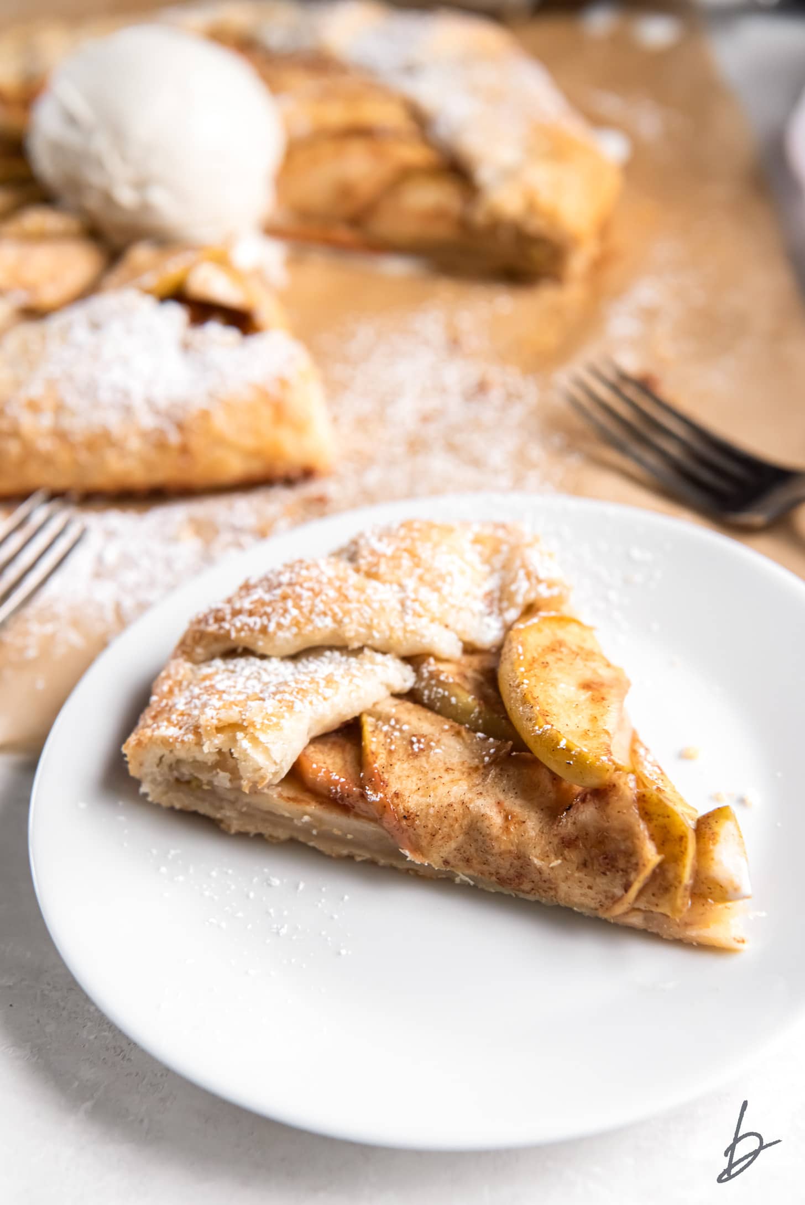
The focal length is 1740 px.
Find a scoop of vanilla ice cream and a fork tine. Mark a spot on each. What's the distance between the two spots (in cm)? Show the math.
Scoop of vanilla ice cream: pixel (158, 136), depth ≈ 47.6 cm
Fork tine: pixel (668, 431), depth ≈ 42.6 cm
Offset in the image plane ≈ 15.7 cm
Depth offset = 47.6 - 42.6 = 5.0 cm
Distance = √(offset in the image plane² + depth offset²) = √(15.7² + 5.0²) = 16.5 cm
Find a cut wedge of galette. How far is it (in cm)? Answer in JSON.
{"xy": [438, 733], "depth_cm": 31.2}
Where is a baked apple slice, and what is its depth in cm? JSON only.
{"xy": [565, 698], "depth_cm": 30.3}
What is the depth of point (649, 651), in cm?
33.9
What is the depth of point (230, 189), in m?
0.50
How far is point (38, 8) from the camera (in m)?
0.64
